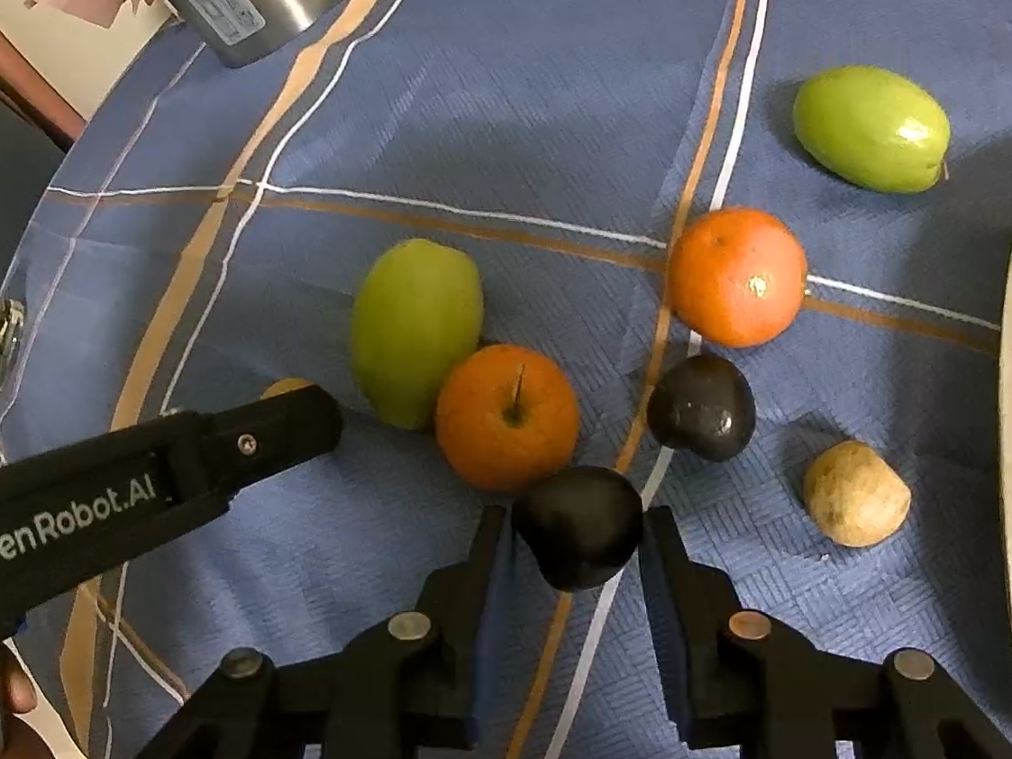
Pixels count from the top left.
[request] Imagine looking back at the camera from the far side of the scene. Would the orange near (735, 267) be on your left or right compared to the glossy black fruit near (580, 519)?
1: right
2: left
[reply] 2
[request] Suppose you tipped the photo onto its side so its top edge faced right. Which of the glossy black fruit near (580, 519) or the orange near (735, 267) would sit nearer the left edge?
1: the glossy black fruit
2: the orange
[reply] 1
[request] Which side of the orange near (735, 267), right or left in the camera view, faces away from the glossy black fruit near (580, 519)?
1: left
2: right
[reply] 2
